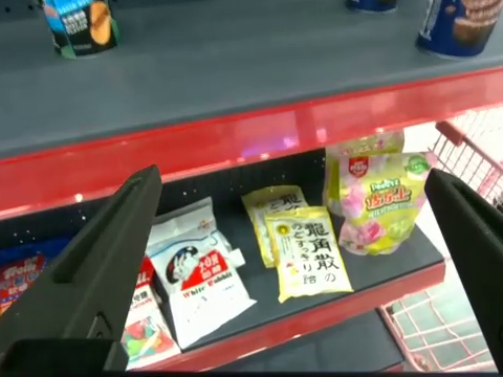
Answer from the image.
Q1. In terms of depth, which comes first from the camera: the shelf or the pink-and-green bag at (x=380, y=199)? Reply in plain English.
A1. The shelf is closest.

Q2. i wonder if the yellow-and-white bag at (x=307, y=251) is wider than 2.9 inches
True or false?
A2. True.

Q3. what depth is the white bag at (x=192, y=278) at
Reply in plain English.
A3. Looks like 22.9 inches.

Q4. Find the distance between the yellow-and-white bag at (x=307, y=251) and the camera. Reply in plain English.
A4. It's about 25.2 inches away.

